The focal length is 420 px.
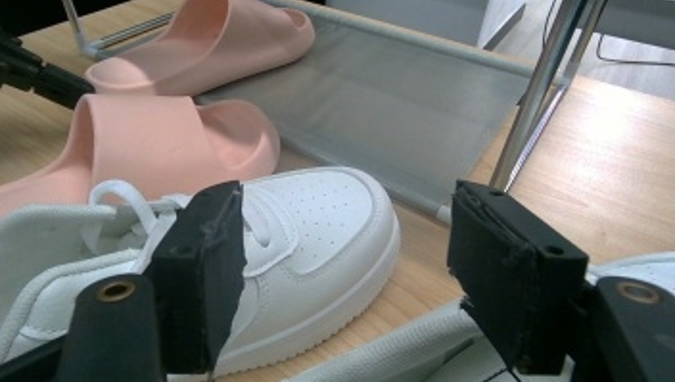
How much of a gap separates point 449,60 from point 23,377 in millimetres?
489

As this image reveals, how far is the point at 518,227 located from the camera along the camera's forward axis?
0.262 feet

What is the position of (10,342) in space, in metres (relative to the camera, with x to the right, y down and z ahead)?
(-0.106, 0.049, 0.128)

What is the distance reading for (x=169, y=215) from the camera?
0.186 metres

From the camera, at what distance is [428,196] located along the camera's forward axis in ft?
1.030

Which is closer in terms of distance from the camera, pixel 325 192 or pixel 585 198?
pixel 325 192

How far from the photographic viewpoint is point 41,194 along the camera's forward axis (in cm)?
26.5

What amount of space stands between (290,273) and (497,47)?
2.071 metres

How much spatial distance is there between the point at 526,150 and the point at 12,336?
362 mm

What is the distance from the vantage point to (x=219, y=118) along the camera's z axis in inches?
13.09

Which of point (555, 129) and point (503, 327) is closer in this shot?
point (503, 327)

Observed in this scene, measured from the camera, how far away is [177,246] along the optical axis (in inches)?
2.83

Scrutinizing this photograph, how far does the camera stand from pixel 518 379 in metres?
0.162

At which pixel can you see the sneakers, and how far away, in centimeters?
(290, 237), 20.0 centimeters

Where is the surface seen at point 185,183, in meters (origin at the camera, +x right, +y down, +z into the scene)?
(-0.097, -0.005, 0.259)

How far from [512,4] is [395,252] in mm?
2104

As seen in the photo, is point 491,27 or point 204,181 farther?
point 491,27

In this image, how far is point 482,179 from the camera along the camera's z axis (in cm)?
33.7
